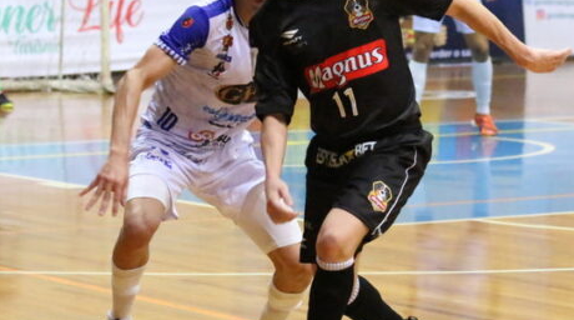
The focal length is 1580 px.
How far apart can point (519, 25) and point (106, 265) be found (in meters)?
15.3

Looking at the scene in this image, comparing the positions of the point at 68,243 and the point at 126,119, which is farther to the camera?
the point at 68,243

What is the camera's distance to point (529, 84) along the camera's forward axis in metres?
19.2

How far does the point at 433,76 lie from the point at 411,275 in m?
13.0

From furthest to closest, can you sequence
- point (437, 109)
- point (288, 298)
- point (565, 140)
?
point (437, 109)
point (565, 140)
point (288, 298)

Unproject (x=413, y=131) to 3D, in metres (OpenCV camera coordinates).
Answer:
(0.41, -0.09, 5.11)

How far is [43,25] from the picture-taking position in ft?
61.3

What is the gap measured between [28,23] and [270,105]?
1409 centimetres

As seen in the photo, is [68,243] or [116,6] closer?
[68,243]

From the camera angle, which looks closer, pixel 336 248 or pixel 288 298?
pixel 336 248

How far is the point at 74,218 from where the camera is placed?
29.9ft

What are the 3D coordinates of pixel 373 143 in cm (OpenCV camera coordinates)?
(28, -5, 503)

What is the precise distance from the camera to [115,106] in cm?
530

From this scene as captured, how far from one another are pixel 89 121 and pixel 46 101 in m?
2.57

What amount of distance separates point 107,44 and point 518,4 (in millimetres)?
6718

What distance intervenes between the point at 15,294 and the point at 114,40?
12.5 meters

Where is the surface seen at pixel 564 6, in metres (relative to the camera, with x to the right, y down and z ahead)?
(3.95, -2.18, 22.45)

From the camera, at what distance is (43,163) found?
38.4ft

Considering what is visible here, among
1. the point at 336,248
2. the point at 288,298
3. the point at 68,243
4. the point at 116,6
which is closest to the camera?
the point at 336,248

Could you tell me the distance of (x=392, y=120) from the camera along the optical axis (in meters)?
5.05

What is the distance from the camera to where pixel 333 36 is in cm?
495

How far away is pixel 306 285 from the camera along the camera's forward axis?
5.69 m

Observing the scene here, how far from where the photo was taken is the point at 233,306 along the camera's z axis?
6602 millimetres
